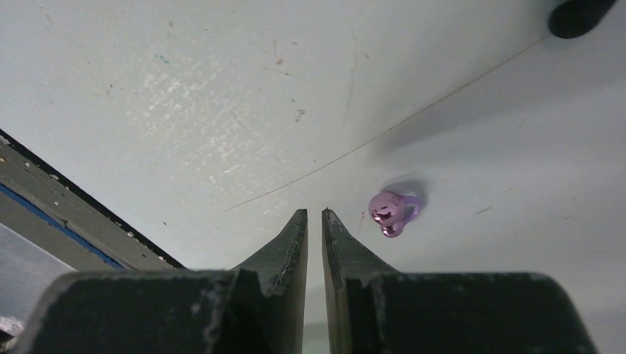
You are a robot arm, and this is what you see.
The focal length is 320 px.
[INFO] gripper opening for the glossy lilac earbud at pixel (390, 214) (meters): 0.02
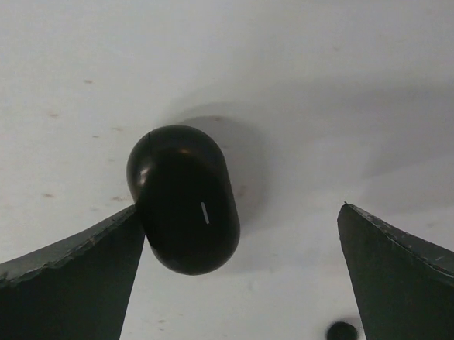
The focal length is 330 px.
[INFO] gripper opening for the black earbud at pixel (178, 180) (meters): 0.04
